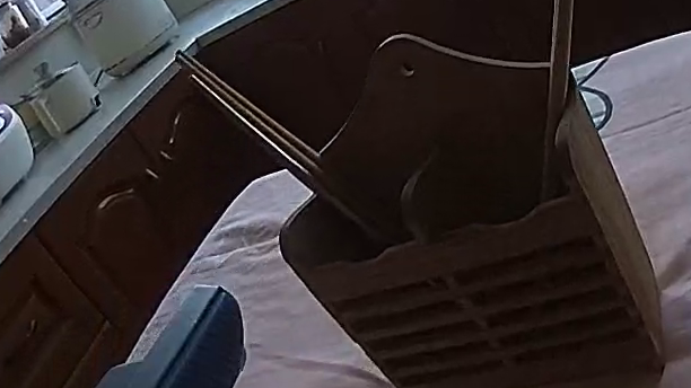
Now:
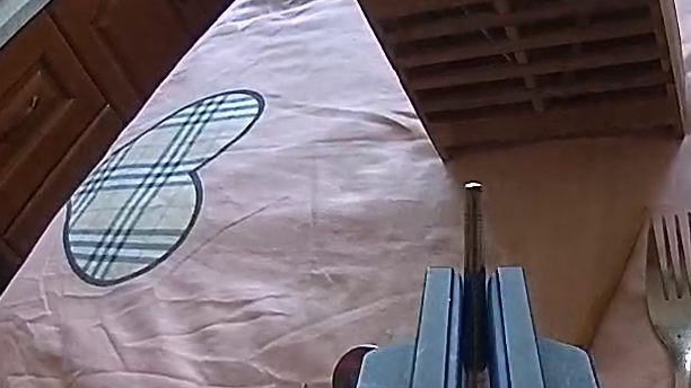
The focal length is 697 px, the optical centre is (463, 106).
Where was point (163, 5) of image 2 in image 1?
[149, 218]
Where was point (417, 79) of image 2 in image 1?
[380, 350]
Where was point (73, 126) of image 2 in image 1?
[75, 346]
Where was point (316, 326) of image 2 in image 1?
out of view
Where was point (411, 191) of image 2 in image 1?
out of view
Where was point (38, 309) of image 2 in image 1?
out of view
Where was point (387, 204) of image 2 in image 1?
out of view
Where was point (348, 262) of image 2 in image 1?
out of view
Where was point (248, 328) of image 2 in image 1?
out of view
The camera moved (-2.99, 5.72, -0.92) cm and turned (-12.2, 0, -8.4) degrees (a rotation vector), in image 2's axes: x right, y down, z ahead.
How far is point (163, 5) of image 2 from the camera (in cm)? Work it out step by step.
Match in image 1: (149, 218)
Lens distortion: too large to triangulate
Estimated depth ≈ 133.5 cm
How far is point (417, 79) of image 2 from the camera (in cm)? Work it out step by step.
Match in image 1: (380, 350)
Lens distortion: too large to triangulate
Estimated depth ≈ 35.8 cm
